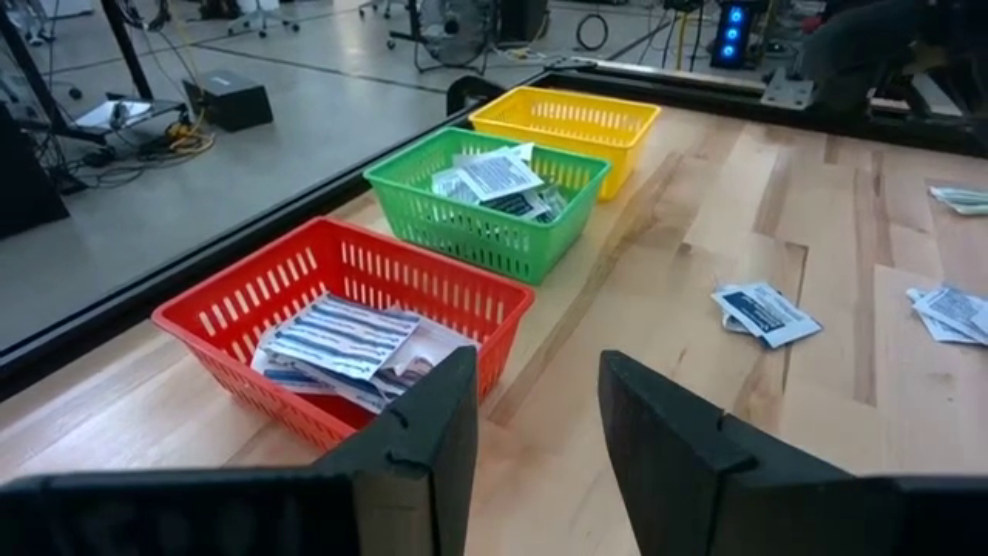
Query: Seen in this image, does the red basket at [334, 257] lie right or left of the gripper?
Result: left
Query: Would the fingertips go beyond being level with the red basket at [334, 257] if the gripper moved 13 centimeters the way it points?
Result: no
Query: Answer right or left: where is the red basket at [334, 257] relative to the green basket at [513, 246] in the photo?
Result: left
